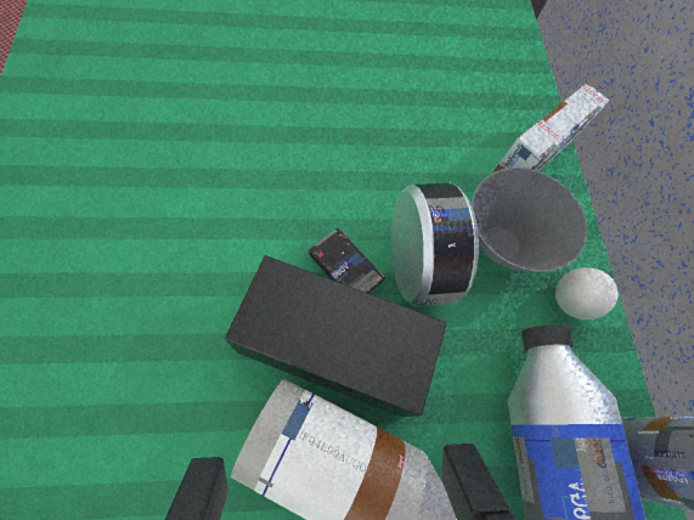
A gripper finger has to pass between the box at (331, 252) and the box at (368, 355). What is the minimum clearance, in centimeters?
around 0.6 cm
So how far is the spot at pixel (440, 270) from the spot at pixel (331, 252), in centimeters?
around 9.7 cm
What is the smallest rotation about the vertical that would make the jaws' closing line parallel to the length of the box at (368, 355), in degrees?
around 23°
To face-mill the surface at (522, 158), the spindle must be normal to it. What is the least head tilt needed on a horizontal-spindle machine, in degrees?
around 0°
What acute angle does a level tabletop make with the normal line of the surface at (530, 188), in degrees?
around 28°
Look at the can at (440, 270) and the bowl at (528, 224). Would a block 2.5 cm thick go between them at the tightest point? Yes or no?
no
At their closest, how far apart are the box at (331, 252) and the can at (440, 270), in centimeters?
around 0.9 cm
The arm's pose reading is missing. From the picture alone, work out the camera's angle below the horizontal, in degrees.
around 65°
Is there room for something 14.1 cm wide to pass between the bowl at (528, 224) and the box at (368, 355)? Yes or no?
no
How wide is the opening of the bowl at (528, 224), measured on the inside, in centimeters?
around 8.4 cm
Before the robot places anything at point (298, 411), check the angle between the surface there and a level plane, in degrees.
around 35°
